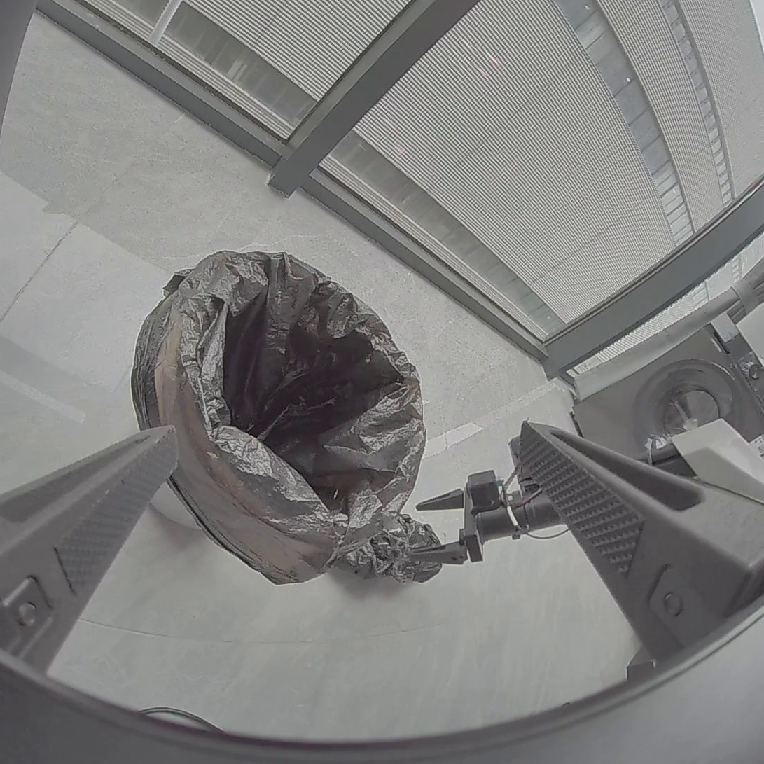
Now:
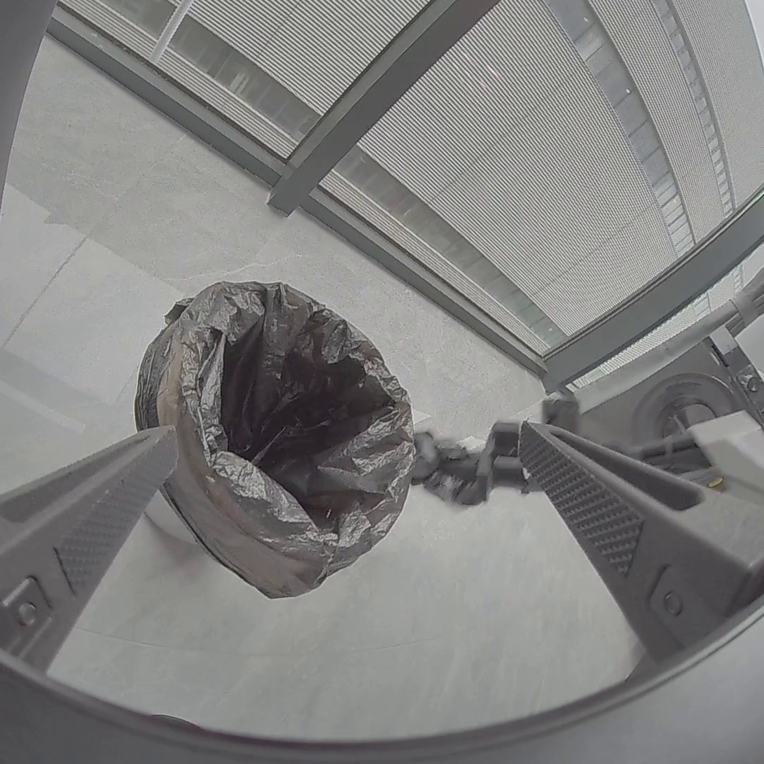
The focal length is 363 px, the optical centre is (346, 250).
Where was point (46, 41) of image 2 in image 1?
[43, 16]
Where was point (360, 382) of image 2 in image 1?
[367, 357]
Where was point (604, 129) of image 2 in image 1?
[608, 112]
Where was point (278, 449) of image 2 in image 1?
[281, 430]
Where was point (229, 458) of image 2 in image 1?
[232, 432]
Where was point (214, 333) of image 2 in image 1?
[215, 302]
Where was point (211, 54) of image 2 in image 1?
[208, 40]
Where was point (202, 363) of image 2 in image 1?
[202, 333]
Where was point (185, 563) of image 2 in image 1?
[186, 547]
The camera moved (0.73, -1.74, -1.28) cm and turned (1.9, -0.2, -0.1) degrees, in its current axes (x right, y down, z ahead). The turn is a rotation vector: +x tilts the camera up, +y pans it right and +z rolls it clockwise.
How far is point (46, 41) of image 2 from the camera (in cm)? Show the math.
Match in image 1: (43, 16)
Lens distortion: too large to triangulate
Depth by eye ≈ 64.5 cm
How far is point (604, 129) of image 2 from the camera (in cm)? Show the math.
Match in image 1: (608, 112)
Lens distortion: too large to triangulate
Depth by eye ≈ 89.6 cm
